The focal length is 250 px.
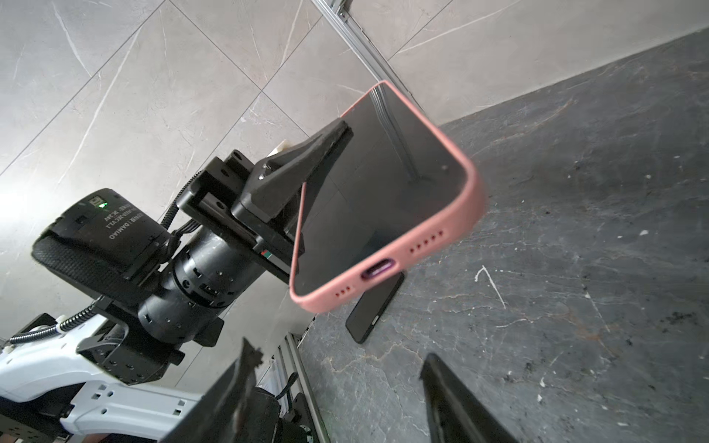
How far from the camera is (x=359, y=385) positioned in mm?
403

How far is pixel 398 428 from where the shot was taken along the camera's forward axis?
0.32m

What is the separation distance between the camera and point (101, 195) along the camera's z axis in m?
0.17

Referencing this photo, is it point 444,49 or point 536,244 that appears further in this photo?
point 444,49

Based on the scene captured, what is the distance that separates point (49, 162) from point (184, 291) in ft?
1.99

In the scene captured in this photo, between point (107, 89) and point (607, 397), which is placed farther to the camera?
point (107, 89)

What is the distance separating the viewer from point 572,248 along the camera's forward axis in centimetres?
28.3

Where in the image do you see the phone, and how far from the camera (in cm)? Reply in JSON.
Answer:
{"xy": [376, 192], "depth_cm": 9.6}

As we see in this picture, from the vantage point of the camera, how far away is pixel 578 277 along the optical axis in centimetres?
26.4

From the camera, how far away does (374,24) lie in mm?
644

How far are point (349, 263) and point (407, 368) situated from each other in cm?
34.6

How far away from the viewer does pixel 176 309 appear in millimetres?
170

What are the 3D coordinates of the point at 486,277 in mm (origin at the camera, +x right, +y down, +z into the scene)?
(205, 72, 343)

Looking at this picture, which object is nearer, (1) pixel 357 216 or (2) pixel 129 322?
(1) pixel 357 216

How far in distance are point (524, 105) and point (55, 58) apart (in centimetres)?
93.7

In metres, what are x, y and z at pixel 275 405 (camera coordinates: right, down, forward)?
(-0.099, 0.269, 0.388)

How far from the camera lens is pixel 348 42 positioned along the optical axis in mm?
696

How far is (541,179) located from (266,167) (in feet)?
1.31
